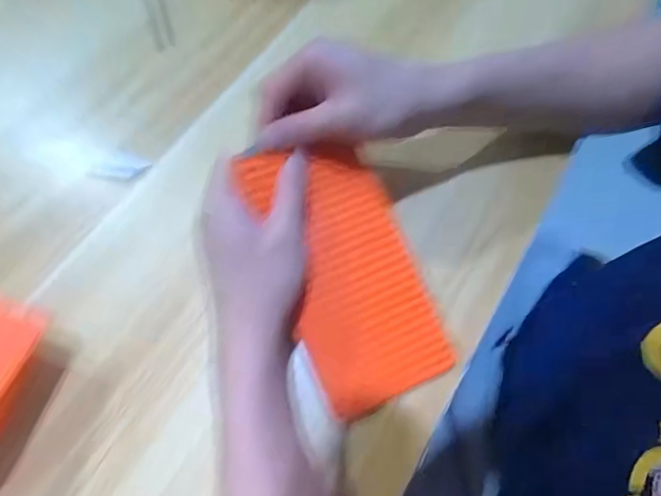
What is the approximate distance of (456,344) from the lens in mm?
310

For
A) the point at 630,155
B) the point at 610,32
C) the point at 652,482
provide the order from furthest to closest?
the point at 630,155
the point at 610,32
the point at 652,482

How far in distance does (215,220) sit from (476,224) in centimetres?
22.4

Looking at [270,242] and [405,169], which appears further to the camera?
[405,169]

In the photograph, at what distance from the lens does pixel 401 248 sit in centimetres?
31.0

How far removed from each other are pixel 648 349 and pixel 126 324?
0.406 metres

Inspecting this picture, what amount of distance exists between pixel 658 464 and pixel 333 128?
28.0 centimetres

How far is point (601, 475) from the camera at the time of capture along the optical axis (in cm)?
33.1

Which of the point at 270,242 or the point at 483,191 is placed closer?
the point at 270,242

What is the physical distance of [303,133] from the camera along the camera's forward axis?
29.7cm

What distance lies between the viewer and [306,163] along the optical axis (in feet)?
0.998

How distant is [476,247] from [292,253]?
174 millimetres

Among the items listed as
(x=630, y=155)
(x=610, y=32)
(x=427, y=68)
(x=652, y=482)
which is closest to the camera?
(x=652, y=482)

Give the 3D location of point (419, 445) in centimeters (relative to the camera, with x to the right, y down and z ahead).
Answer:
(6.2, 13.6, 29.3)

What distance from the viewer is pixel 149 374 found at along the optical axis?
302mm

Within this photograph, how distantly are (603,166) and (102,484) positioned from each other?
479 millimetres

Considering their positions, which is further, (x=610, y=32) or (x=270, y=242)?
(x=610, y=32)

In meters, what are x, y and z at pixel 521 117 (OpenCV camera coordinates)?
(0.157, -0.108, 0.348)

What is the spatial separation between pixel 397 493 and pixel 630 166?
356 mm

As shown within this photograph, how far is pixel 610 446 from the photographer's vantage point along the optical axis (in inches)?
13.08

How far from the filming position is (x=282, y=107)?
30.4 centimetres

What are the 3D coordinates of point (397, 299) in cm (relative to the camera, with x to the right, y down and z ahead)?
(4.9, 3.7, 30.7)

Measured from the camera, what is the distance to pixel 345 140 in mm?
305
